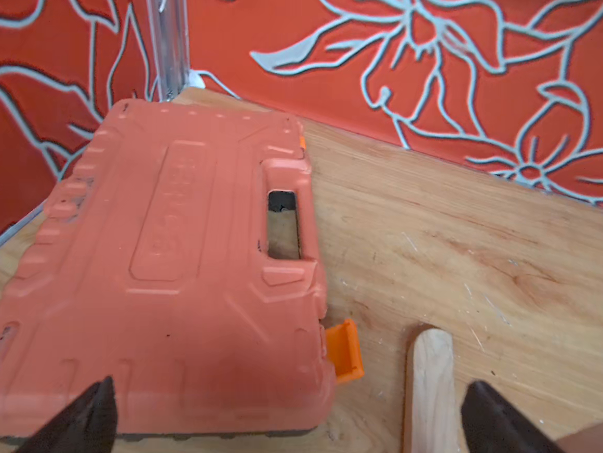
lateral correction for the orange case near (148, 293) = left
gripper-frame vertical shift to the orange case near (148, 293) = down 5.0 centimeters
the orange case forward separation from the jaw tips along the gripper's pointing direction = 9.9 centimeters
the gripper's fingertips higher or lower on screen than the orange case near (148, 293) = lower
